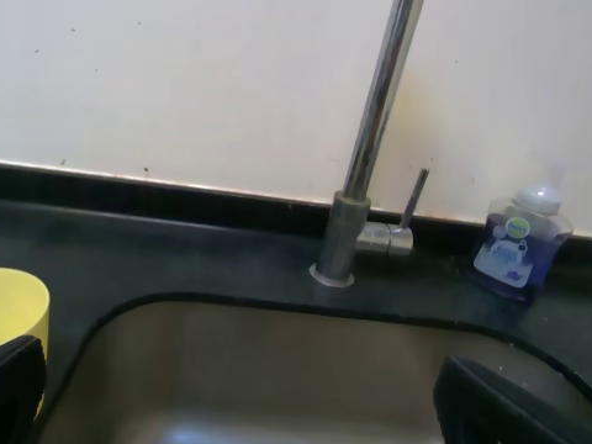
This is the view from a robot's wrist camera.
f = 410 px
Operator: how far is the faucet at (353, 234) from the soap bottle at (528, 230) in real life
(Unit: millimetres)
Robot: 195mm.
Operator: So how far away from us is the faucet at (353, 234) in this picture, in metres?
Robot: 0.411m.
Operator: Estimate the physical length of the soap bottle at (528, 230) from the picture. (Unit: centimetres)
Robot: 12.5cm.
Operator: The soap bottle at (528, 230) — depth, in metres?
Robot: 0.429m.
